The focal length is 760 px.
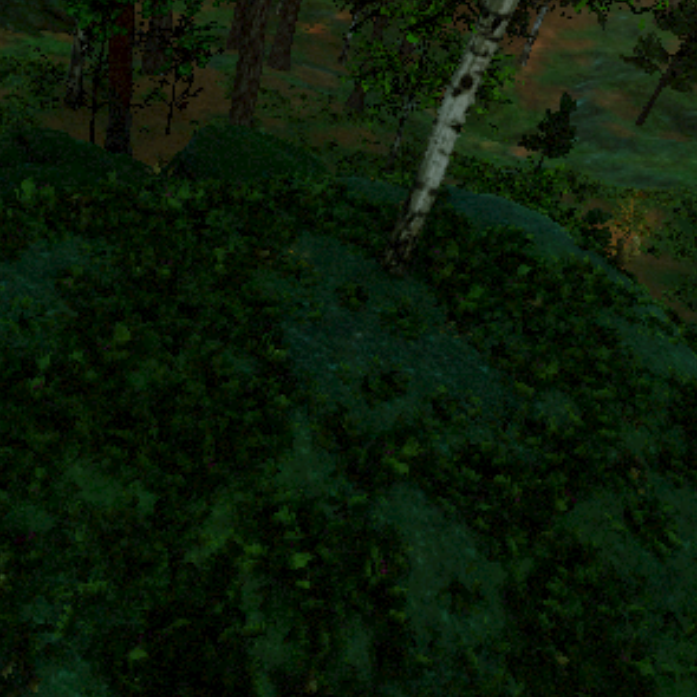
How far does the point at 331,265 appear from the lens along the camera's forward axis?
12733mm

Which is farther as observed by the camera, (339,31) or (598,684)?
(339,31)

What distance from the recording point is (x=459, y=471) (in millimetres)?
10850

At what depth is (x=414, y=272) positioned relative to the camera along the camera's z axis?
13.4 metres

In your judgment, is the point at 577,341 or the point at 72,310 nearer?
the point at 72,310

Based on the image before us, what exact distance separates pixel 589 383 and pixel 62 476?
8322 mm

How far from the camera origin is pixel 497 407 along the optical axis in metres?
11.8

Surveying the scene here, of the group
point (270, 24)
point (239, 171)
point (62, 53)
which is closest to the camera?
point (239, 171)

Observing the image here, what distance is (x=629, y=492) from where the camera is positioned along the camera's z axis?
40.2 feet

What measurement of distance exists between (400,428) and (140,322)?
12.7 feet

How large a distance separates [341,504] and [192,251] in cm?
478

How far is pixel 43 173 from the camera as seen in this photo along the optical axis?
44.7 feet

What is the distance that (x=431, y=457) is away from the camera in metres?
10.6

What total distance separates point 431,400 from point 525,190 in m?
18.3

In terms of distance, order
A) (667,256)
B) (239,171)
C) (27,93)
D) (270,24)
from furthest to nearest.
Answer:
(270,24) → (667,256) → (27,93) → (239,171)

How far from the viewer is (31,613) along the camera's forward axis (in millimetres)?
7182

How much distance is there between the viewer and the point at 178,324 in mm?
10446

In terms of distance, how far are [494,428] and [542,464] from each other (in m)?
0.77

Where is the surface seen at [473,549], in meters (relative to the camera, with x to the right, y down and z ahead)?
(1.52, 2.57, 10.49)

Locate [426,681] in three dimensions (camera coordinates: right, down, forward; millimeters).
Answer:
(819, 3872, 9458)

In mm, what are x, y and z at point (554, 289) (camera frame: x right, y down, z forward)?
(3492, -1098, 14267)

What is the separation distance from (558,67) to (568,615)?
158 ft
